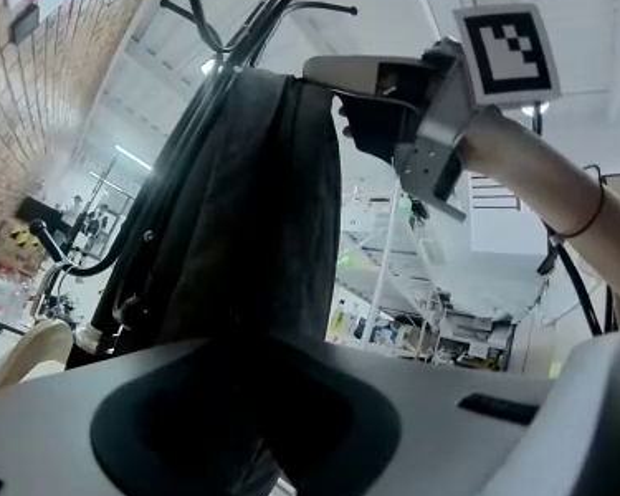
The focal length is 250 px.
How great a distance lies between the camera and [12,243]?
1.01m

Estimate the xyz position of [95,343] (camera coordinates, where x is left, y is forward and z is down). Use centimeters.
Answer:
(19.5, 17.7, 10.2)

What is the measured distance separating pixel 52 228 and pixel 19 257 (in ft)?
1.29

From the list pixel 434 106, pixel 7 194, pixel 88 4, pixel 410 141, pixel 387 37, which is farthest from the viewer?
pixel 387 37

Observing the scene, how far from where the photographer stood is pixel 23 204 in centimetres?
117.1

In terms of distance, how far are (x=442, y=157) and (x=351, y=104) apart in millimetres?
91

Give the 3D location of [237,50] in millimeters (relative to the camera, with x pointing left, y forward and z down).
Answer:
(85, 270, -273)

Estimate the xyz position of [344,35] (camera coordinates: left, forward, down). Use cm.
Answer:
(-33.7, 141.1, -143.0)

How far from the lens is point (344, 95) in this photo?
0.20m

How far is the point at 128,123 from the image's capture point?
101.01 inches

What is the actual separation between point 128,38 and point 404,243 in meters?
2.85

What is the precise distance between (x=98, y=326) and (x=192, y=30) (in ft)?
7.72

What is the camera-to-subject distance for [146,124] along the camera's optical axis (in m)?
2.77

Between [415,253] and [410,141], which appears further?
[415,253]

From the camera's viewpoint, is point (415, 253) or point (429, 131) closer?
point (429, 131)

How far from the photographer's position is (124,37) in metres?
1.10

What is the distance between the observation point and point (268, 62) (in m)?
1.70

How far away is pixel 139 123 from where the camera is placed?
2689 mm

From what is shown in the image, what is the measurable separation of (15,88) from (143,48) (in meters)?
2.04

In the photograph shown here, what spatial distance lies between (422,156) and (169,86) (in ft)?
8.96

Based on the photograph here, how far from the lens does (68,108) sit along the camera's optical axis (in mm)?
1011

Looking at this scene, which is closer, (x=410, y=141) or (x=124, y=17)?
(x=410, y=141)

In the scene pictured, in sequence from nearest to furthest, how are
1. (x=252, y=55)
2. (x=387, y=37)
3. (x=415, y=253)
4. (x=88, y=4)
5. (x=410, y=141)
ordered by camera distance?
(x=410, y=141), (x=252, y=55), (x=88, y=4), (x=387, y=37), (x=415, y=253)
